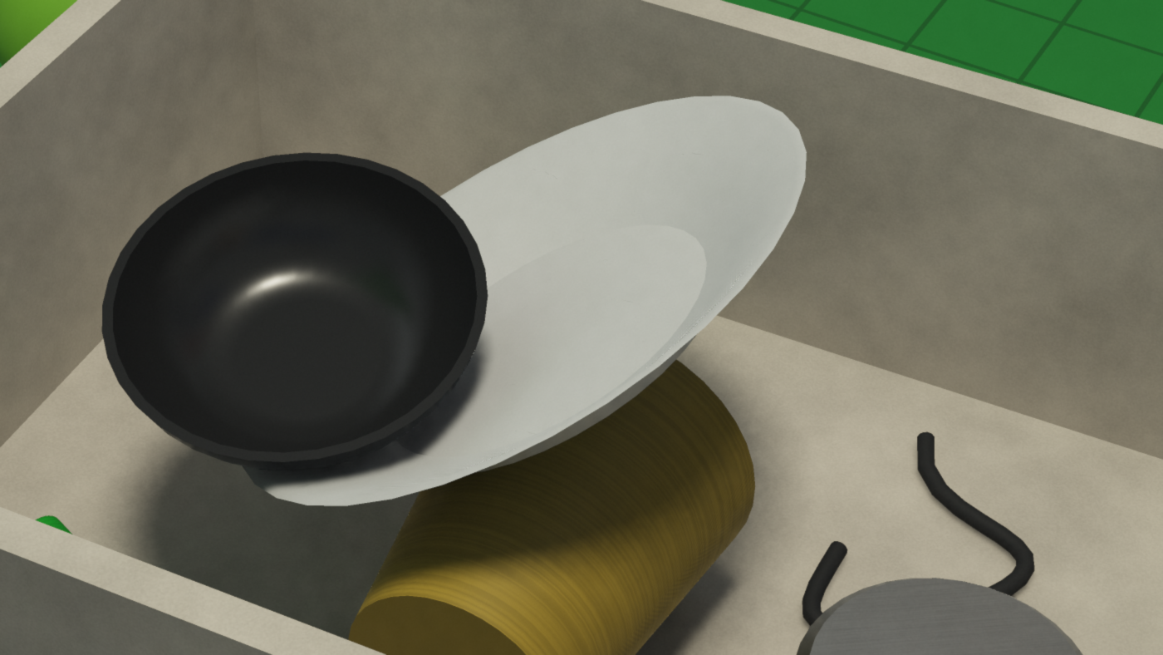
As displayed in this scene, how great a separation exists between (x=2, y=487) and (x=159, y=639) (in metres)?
0.204

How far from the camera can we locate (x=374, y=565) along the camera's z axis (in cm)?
75.6

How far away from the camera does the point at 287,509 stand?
773 mm

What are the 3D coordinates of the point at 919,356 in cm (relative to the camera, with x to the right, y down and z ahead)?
(11.1, 0.9, 82.2)

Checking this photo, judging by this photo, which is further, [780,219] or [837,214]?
[837,214]

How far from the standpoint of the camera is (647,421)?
68.8 cm

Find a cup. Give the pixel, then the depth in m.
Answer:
(569, 536), 0.661 m

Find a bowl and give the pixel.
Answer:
(295, 310)

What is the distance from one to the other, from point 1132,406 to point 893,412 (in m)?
0.077

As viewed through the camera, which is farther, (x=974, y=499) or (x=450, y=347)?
(x=974, y=499)

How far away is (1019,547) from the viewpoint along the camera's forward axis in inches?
30.08

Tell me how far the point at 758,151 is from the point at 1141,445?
19.1cm

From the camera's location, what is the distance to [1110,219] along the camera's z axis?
2.484 feet

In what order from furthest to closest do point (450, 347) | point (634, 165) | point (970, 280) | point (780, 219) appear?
point (970, 280), point (634, 165), point (450, 347), point (780, 219)

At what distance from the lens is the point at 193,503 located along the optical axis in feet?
2.538

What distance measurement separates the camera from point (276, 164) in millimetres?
717

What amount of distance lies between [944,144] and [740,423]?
115 mm

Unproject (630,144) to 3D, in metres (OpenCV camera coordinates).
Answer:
(0.015, -0.055, 0.746)

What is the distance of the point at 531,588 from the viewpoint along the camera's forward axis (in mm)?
649
